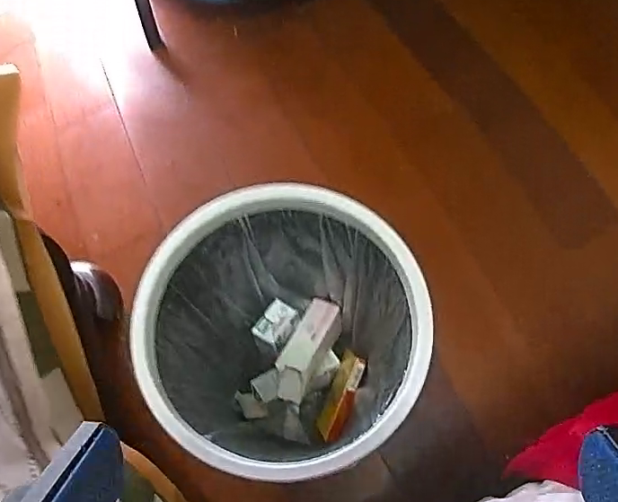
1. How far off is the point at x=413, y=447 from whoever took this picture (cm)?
66.8
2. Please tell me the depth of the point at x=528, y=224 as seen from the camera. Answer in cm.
77.8
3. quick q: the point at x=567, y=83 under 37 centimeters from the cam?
No.
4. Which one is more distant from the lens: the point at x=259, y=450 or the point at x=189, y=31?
point at x=189, y=31
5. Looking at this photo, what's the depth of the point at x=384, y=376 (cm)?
52.4
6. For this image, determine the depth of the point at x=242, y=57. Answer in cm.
94.3
